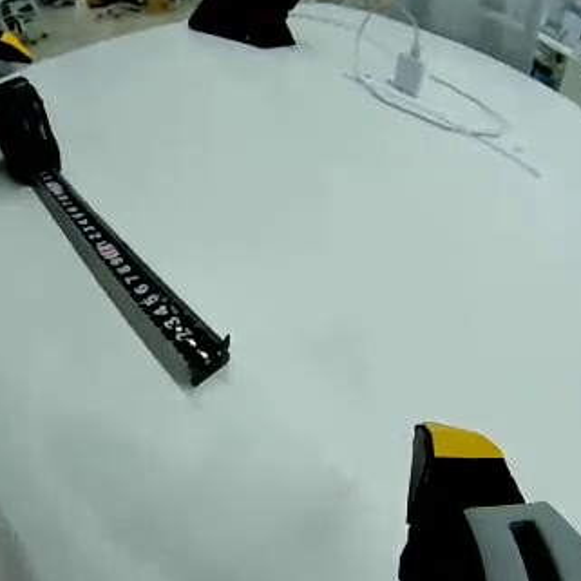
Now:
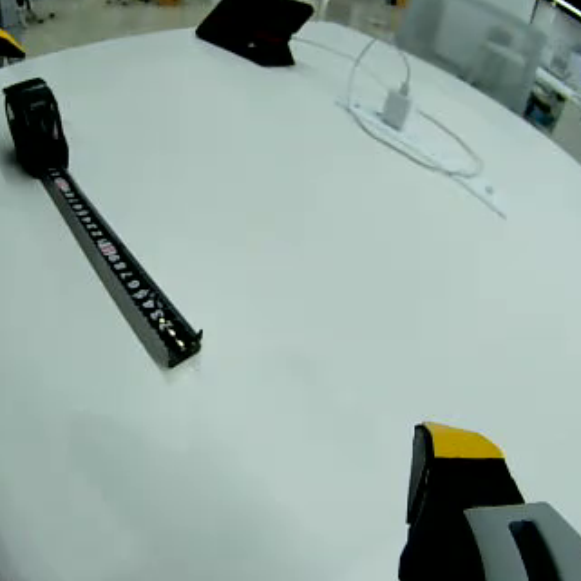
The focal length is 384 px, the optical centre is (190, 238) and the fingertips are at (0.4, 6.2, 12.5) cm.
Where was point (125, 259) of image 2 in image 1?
[130, 261]
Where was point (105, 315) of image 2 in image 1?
[112, 327]
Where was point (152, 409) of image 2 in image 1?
[176, 430]
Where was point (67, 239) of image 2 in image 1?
[64, 246]
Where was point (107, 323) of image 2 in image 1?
[115, 335]
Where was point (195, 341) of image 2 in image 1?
[222, 349]
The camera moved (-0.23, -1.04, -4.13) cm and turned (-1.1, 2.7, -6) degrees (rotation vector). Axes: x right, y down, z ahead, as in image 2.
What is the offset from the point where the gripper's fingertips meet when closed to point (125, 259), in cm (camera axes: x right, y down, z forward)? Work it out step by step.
Match in image 1: (130, 261)
Lens distortion: small
Corrected for the turn = (130, 261) rotated by (1.1, -2.7, 6) degrees = (110, 246)
Shift in x = 110 - 125 = -15 px
Pixels from centre = 110 - 190 = -80 px
Depth = (focal length · move right - pixels from centre · move ahead) / shift = (384 · (-0.23) - (-80) · (-4.13)) / (-15) = (-88.32 - 330.4) / (-15) = -418.72 / (-15) = 27.9 cm
Right of the camera = (x - centre x) · depth / focal length = (125 - 190) · 27.9 / 384 = -4.7 cm
Down from the camera = (y - centre y) · depth / focal length = (259 - 238) · 27.9 / 384 = 1.5 cm
Offset = (right, down, depth) - fingertips = (-4.7, 1.5, 27.9) - (0.4, 6.2, 12.5) = (-5.1, -4.7, 15.4) cm
Would closing now pinch that exact spot? no
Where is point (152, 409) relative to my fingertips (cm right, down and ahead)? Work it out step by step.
Match in image 1: (176, 430)
Lens distortion: too large to triangulate
Depth by eye ≈ 20.6 cm
Right of the camera ≈ -2.1 cm
Down from the camera ≈ 9.9 cm
Offset = (right, down, depth) - fingertips = (-2.1, 9.9, 20.6) - (0.4, 6.2, 12.5) = (-2.5, 3.7, 8.1) cm
Would closing now pinch that exact spot? no
